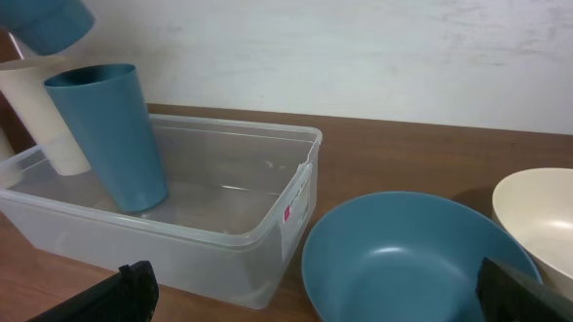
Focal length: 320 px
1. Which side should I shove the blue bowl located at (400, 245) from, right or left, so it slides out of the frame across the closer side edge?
left
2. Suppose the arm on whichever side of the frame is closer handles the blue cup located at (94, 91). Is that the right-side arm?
no
